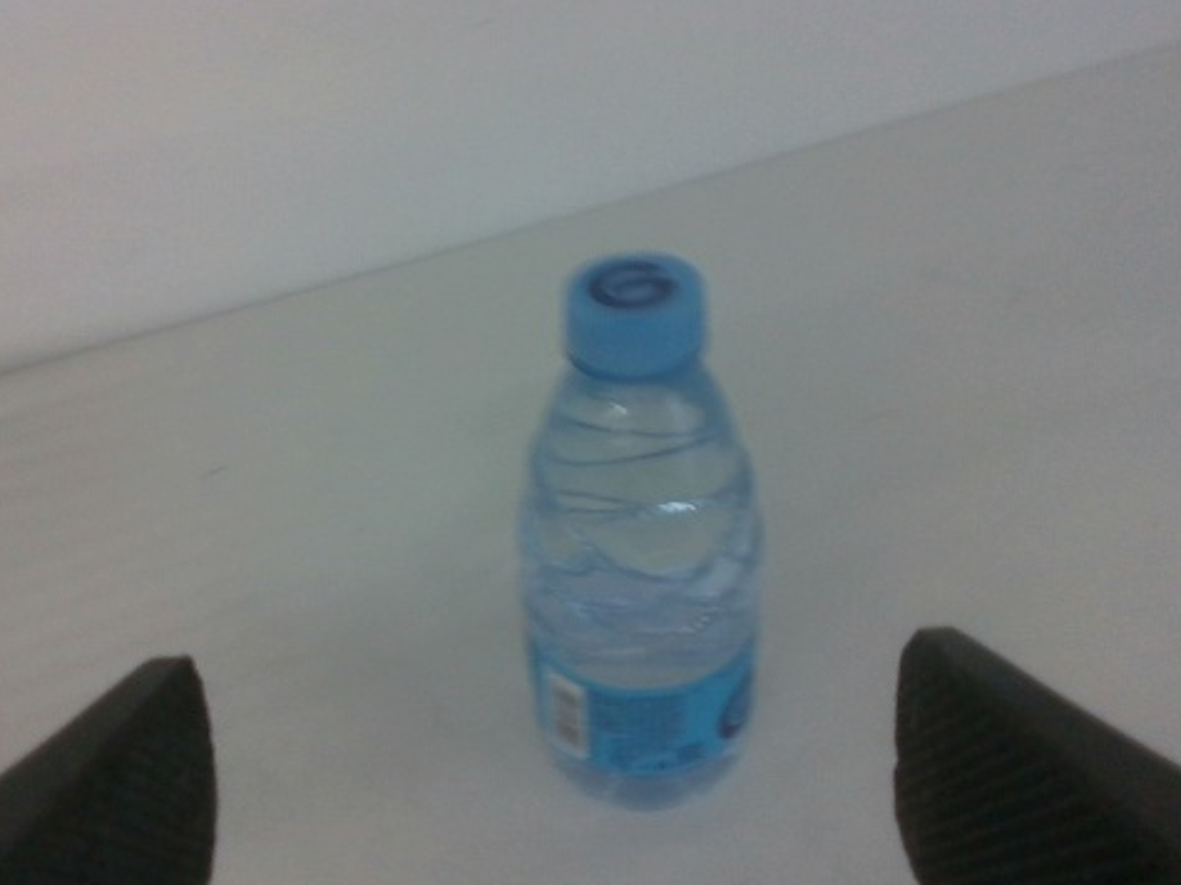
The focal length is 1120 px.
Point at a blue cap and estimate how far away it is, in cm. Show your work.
Position in the image: (635, 297)
Edge pixels: (568, 315), (702, 315)
Size in pixels = 702 − 568 = 134 px
Actual size ≈ 3.0 cm
Depth = focal length × actual size / size in pixels = 1120 × 3.0 / 134 = 25.1 cm
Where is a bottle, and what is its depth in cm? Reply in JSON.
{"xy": [640, 513], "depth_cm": 25.9}
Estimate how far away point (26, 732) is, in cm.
39.6
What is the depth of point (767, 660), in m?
0.387
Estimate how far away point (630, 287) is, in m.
0.257
